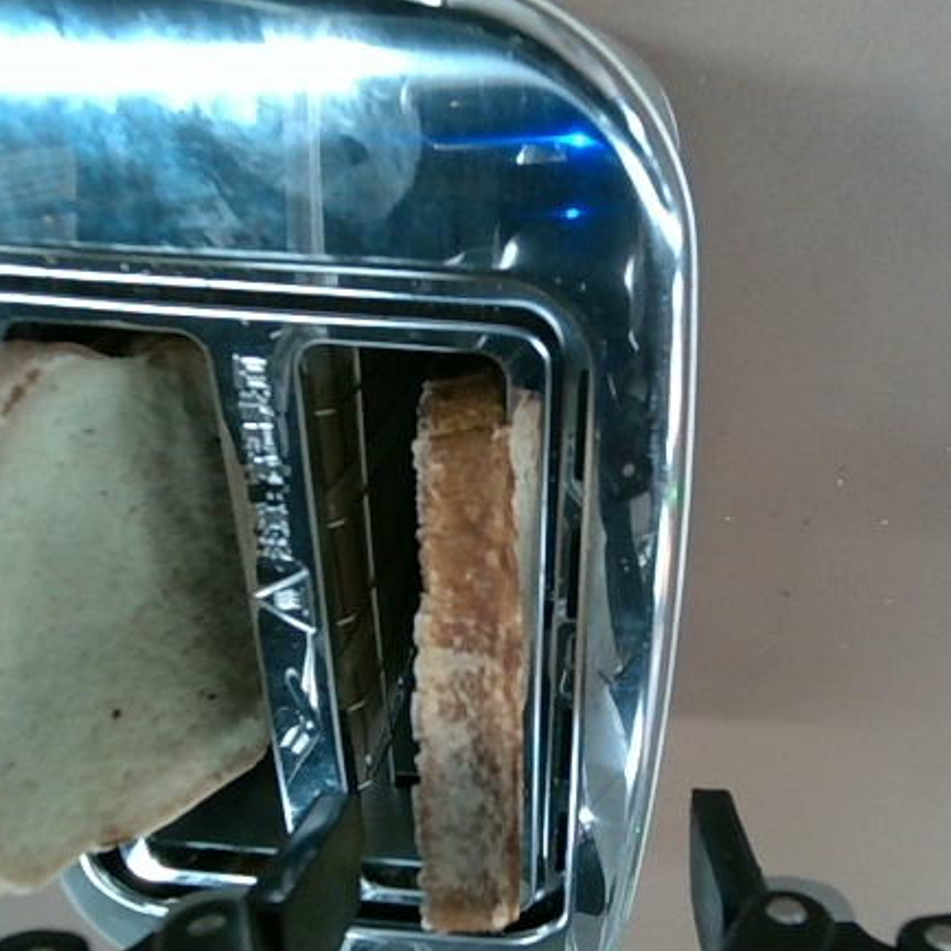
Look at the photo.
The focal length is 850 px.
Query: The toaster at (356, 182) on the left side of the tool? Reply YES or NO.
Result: YES
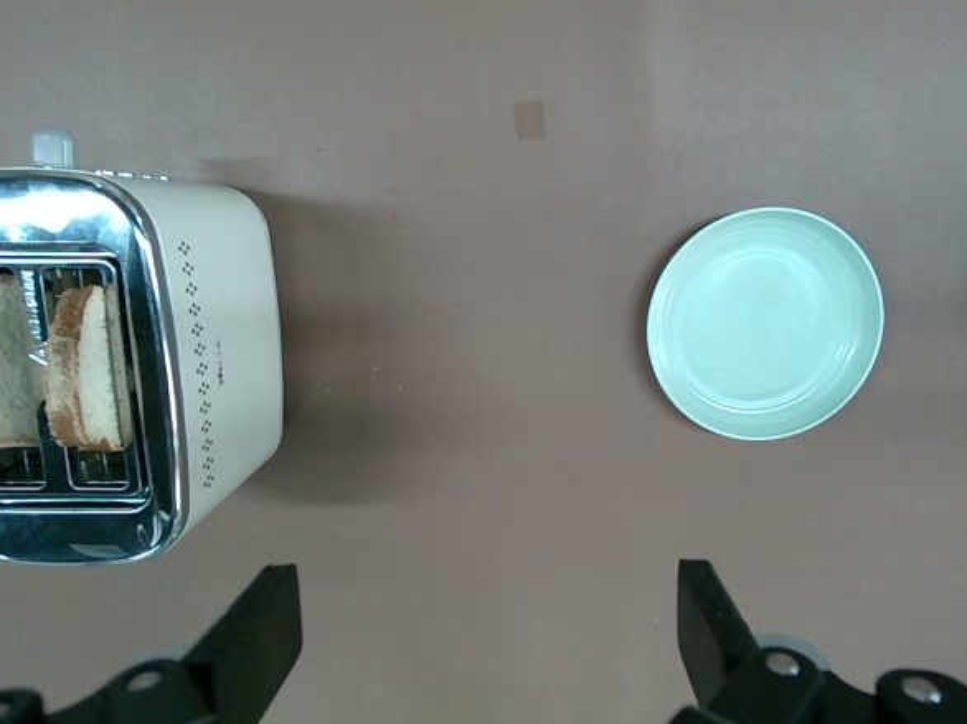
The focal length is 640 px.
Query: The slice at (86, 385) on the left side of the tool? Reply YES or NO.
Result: YES
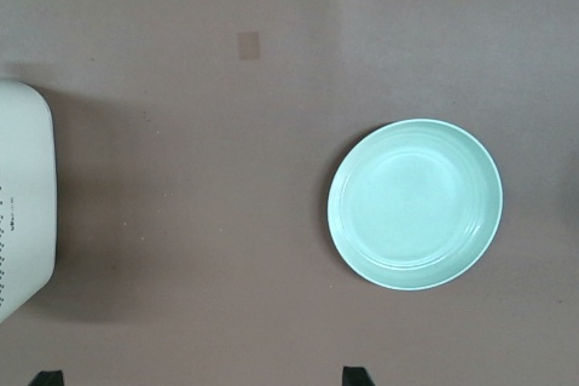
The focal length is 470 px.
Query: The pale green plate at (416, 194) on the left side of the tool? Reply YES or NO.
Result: NO
